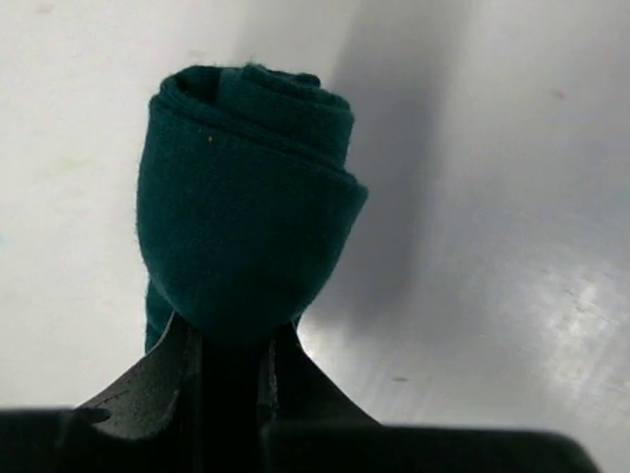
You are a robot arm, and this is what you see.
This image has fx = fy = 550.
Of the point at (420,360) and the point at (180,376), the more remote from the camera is the point at (420,360).
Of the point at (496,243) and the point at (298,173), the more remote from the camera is the point at (496,243).
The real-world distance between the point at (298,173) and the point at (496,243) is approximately 10 cm.
